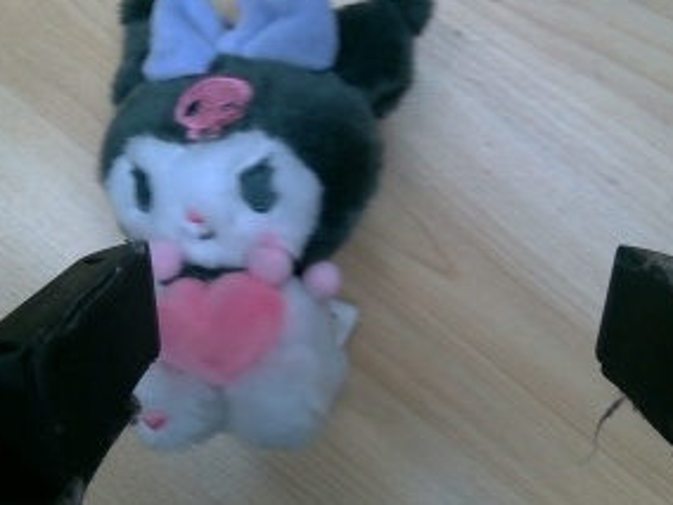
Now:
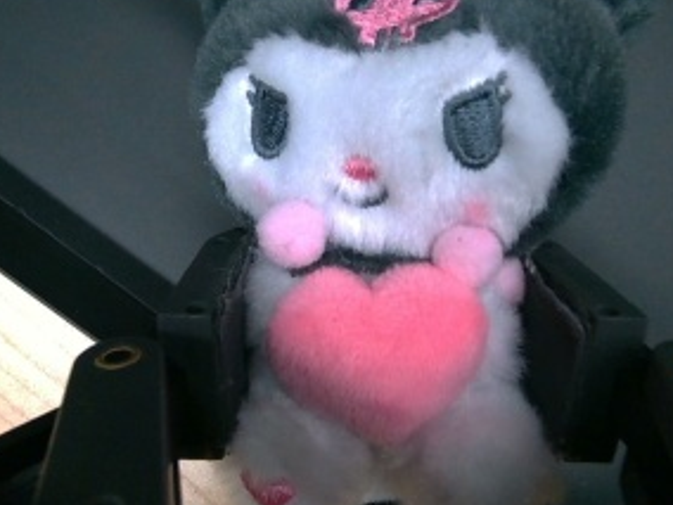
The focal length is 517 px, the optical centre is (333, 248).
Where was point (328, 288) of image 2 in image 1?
moved
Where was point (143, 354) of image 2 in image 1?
on the gripper
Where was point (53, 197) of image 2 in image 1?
out of view
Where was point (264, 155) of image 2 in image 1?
moved
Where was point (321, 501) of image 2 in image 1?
moved
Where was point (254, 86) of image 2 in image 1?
moved
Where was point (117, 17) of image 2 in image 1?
out of view
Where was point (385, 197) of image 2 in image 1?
moved
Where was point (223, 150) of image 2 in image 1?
moved
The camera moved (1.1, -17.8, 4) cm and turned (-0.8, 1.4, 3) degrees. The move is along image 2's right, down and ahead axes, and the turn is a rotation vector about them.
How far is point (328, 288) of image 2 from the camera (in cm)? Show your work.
Match in image 1: it moved, so can't triangulate
Depth by eye ~ 6.7 cm
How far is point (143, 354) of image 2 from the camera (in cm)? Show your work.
Match in image 1: it moves with the camera, so can't triangulate
Depth by eye ~ 6.7 cm
